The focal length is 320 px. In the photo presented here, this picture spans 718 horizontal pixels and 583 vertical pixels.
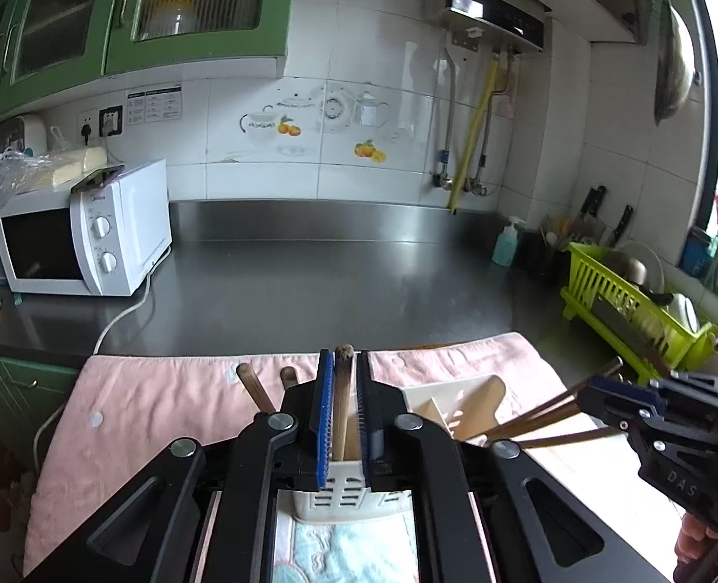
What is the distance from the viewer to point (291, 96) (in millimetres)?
734

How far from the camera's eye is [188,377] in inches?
15.51

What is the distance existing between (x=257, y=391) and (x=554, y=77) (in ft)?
3.716

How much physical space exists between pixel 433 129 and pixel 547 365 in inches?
29.37

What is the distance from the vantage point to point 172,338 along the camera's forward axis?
472 millimetres

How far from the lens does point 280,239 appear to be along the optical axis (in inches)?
36.10

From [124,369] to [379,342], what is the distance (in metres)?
0.428

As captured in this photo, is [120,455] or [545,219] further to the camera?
[545,219]

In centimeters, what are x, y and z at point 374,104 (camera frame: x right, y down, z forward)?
(5.0, -53.9, 79.9)

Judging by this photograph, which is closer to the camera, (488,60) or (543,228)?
(488,60)

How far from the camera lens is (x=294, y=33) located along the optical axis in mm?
633

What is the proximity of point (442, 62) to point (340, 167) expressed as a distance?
0.473 meters

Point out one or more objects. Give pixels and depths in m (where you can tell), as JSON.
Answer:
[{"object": "steel counter", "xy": [342, 282], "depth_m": 0.728}, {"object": "green dish rack", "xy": [619, 303]}, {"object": "brown chopstick", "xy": [341, 400]}, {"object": "soap bottle", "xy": [504, 246], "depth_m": 0.938}, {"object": "white microwave", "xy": [86, 236], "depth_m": 0.435}, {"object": "pale blue cloth", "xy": [342, 564]}]

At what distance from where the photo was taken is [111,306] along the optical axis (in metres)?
0.508

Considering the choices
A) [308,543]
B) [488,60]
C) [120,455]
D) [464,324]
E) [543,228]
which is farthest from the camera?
[543,228]

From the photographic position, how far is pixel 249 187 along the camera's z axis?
0.836m

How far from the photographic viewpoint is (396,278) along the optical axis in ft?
2.563

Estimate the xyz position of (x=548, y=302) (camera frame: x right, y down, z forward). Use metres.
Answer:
(0.528, 0.035, 0.771)
